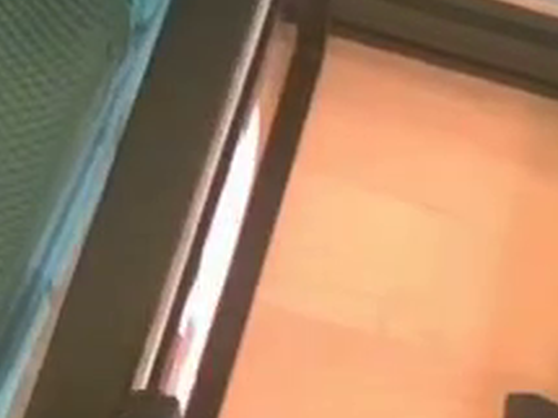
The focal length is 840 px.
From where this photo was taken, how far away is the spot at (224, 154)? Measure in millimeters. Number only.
102
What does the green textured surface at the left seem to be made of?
It looks like woven fabric or mesh, though the blur makes it hard to be certain.
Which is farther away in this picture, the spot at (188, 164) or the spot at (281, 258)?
spot at (281, 258)
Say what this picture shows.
A blurry close-up shows dark bars running beside a smooth, peach-orange surface, with a green textured area edged in blue at the left.
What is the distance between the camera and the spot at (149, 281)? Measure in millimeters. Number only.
97
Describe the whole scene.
A wide dark strip and a narrower dark bar run diagonally through the view, with a bright white and pinkish sliver showing in the gap between them. To the right is a broad peach-orange surface bordered by dark edging at the top, and to the left is a green textured area with a light blue edge. Small dark shapes poke in along the bottom edge, and the image is fairly blurry.
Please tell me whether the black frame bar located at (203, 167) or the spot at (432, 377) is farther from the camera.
spot at (432, 377)
